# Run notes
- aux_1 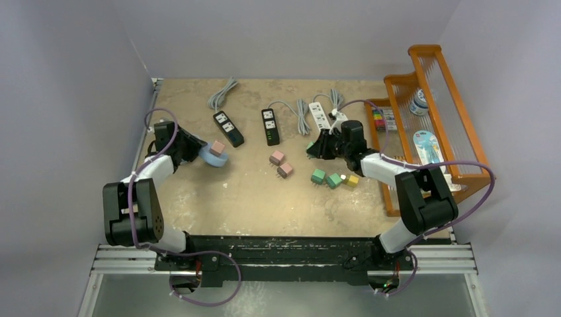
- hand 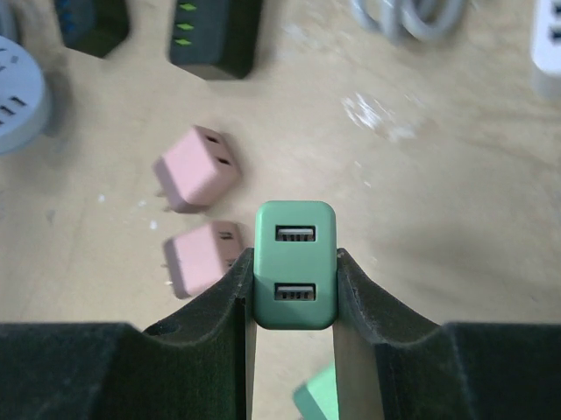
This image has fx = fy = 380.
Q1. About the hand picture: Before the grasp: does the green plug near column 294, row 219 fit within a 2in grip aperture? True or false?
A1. True

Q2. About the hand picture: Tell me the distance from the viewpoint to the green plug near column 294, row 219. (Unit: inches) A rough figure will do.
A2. 5in

